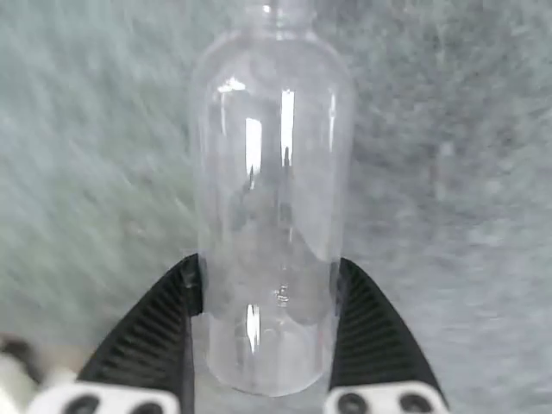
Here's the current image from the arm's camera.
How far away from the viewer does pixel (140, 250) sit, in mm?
176 millimetres.
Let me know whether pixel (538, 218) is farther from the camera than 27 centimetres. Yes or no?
No.
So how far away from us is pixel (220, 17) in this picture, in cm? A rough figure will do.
15 centimetres.
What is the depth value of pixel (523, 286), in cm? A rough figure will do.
20 centimetres.
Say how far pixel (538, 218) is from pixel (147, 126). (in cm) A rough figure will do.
18 centimetres.
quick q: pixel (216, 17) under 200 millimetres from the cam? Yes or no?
Yes.
